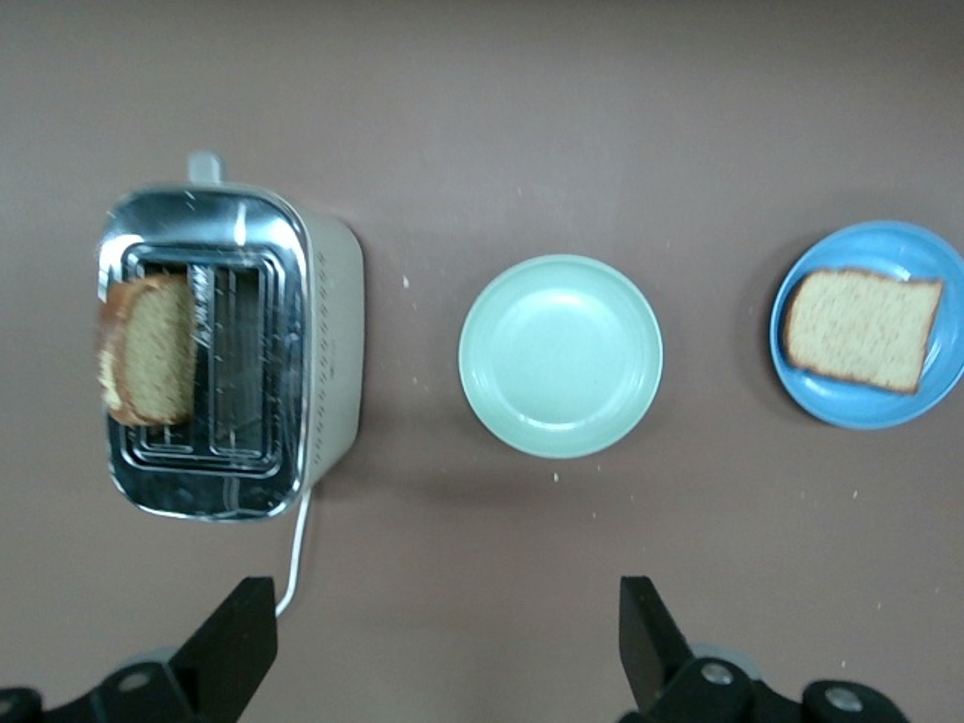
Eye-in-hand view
- Which way, closer to the camera or farther from it, must the bread slice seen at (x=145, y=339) be carried to arrive at the pale mint-green plate seen at (x=561, y=347)?
- Farther.
- Would the gripper be moving toward the pale mint-green plate seen at (x=561, y=347) if it shifted to the right? Yes or no?
- Yes.
- State whether the bread slice lies to the right or left of the pale mint-green plate seen at (x=561, y=347) as seen in the image.
- Left.
